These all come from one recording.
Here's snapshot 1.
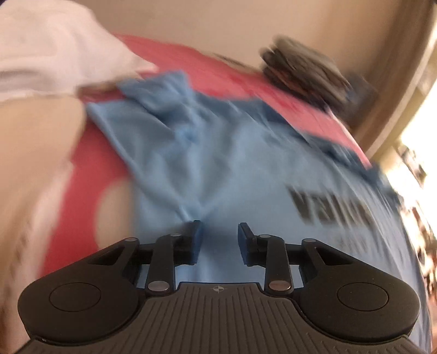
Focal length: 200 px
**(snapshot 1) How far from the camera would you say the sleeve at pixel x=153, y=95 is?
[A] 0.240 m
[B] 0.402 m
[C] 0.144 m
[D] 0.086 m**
A

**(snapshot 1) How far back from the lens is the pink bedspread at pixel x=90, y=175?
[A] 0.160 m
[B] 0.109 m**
A

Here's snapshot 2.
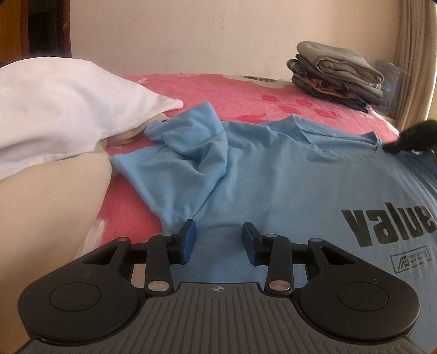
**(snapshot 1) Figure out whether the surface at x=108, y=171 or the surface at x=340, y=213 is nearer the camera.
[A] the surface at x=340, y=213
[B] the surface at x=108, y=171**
B

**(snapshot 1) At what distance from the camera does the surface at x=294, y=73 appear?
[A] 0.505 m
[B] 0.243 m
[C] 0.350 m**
A

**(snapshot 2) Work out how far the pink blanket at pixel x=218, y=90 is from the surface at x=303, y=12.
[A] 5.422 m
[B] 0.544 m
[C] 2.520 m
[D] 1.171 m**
D

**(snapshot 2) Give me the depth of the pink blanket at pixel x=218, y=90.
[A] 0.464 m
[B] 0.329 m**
A

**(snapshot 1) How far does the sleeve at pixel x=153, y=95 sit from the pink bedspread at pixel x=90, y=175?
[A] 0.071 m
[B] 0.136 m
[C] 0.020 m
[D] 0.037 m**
B

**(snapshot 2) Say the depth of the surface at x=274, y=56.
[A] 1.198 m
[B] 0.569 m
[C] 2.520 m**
A

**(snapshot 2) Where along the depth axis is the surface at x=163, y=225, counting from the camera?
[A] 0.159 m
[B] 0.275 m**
A

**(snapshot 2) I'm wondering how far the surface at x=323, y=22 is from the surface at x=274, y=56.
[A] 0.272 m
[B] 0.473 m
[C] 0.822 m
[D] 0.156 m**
B

